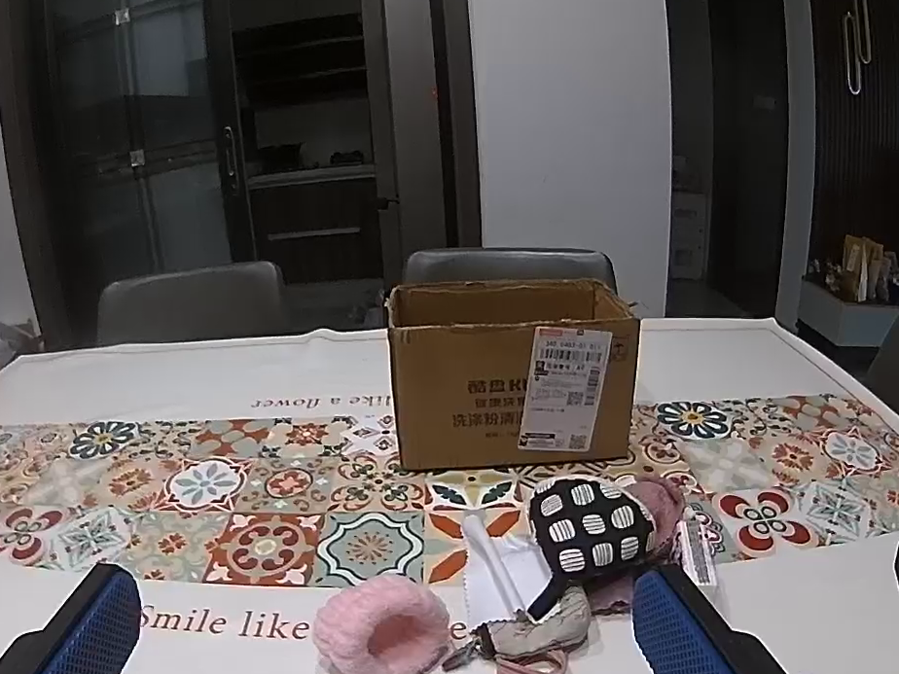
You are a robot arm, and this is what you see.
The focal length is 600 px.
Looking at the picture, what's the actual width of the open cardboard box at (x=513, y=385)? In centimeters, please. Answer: 23.1 centimeters
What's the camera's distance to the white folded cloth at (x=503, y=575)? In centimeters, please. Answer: 41.8 centimeters
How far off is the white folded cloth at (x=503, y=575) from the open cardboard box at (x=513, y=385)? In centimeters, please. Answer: 19.2 centimeters
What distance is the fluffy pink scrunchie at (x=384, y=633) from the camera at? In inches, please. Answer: 14.1 inches
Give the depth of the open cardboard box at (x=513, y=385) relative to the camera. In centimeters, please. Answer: 54.4 centimeters
